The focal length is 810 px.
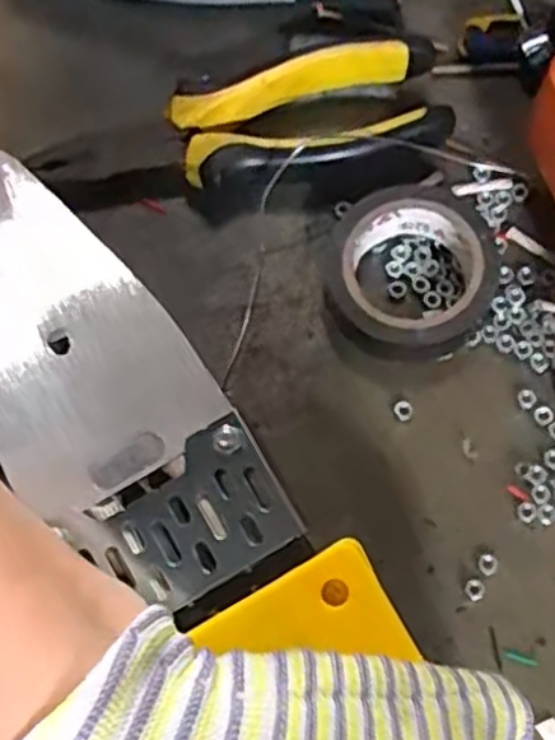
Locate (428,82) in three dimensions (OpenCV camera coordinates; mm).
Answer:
(63, -115, 361)

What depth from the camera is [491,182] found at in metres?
0.343

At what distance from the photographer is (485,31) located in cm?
36.1

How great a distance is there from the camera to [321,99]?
357mm

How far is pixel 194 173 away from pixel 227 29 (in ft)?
0.225

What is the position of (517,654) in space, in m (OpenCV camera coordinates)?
(0.084, 0.099, 0.266)

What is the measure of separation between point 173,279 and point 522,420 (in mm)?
146

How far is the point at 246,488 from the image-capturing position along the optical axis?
24.1 cm

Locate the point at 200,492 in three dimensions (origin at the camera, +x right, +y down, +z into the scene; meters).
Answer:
(-0.023, 0.038, 0.241)

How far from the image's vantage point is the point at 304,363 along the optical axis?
31.5 cm

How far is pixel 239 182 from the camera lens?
33.3 centimetres

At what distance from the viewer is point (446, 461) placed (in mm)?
295

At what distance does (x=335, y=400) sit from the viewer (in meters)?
0.307

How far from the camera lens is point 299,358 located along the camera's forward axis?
0.315 meters

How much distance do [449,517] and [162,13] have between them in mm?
242

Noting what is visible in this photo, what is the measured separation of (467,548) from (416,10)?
230mm
